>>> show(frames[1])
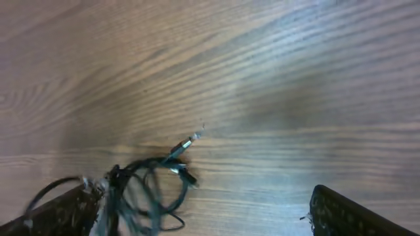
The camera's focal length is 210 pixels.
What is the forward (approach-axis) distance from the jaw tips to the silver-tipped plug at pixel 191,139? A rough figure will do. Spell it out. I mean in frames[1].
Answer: seventeen centimetres
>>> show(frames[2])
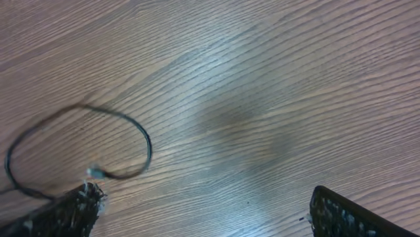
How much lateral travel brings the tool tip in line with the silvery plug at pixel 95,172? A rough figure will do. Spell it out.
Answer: eighteen centimetres left
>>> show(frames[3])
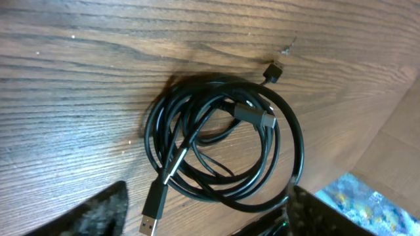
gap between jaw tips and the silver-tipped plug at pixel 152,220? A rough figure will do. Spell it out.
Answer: eight centimetres
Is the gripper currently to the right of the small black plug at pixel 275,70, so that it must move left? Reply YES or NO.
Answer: NO
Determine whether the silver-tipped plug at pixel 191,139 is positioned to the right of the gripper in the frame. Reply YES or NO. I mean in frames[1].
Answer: NO
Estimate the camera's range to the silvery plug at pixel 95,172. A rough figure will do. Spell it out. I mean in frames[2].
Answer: thirty-four centimetres
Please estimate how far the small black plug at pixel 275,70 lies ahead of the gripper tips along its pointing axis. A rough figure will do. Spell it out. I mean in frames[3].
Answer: fifteen centimetres
